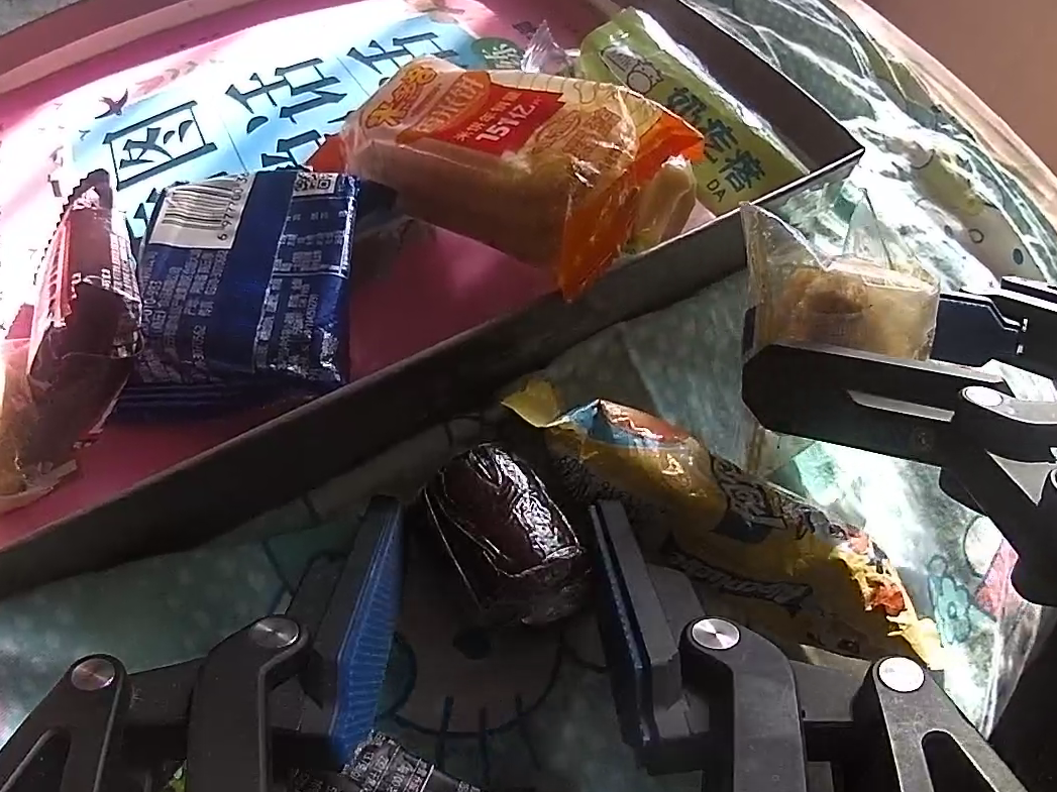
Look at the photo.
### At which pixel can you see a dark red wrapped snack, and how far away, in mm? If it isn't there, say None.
(506, 562), 105 millimetres

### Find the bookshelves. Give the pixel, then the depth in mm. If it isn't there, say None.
None

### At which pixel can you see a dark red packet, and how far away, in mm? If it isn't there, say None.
(82, 320), 98 millimetres

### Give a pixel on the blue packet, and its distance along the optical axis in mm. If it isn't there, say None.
(253, 290), 127 millimetres

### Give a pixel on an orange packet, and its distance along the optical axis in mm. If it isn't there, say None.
(536, 148), 131 millimetres

